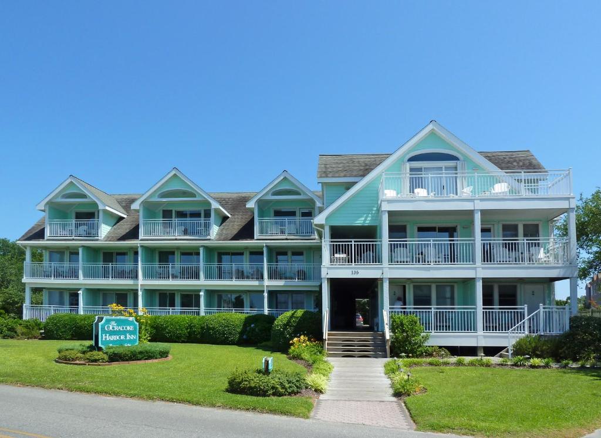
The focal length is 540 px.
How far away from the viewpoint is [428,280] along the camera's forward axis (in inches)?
950

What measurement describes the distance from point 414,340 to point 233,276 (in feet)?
43.6

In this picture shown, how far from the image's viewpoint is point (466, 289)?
24219 millimetres

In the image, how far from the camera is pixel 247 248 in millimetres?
31812

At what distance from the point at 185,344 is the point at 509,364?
1419 cm

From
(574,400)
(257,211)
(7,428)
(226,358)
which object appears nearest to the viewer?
(7,428)

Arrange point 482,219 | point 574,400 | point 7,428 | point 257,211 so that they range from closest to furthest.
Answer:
point 7,428, point 574,400, point 482,219, point 257,211

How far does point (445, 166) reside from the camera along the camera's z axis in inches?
966

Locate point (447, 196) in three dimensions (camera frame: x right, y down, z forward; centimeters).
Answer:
(609, -94, 2236)

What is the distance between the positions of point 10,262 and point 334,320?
4342 centimetres

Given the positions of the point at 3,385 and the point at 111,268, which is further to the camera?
the point at 111,268

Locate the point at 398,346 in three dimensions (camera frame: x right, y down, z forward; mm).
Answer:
(3725, 4866, 20578)

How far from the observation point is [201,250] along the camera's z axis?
1209 inches

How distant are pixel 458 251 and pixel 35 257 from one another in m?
52.8

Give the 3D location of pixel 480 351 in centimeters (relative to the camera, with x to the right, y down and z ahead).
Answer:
(704, 518, 2105)

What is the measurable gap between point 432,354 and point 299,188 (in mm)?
13153

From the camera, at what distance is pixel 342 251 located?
25891 mm

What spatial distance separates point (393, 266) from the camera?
22062 millimetres

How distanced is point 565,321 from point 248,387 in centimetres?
1377

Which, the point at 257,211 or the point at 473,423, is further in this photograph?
the point at 257,211

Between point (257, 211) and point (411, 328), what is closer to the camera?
point (411, 328)

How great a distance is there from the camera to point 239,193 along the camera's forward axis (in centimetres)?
3616

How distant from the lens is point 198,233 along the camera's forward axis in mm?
31469
